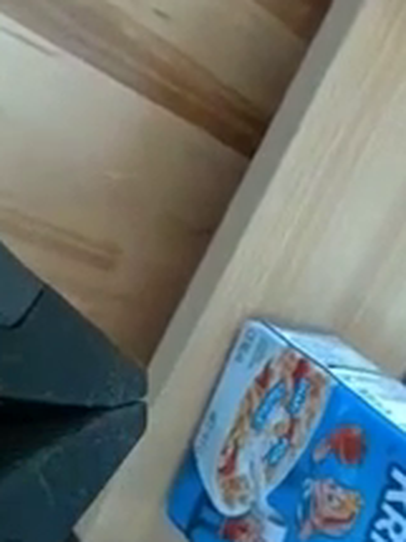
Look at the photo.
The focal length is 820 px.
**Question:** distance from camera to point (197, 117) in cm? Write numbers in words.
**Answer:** twenty-eight centimetres

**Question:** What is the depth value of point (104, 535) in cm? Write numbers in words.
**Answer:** twenty-eight centimetres

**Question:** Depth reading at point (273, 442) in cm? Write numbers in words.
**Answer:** twenty-five centimetres

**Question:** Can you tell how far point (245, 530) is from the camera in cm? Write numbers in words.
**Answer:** twenty-five centimetres

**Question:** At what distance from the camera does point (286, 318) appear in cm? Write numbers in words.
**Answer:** twenty-eight centimetres

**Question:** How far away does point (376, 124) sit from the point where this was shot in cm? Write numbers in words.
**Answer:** twenty-six centimetres

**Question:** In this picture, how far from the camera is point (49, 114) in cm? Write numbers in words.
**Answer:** twenty-five centimetres

